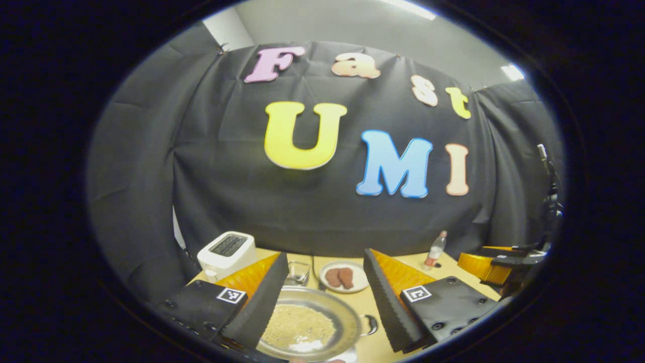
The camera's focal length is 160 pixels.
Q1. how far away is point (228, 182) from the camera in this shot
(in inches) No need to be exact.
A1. 26

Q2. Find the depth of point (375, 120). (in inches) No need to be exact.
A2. 25

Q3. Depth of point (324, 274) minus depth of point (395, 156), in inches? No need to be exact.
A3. -4

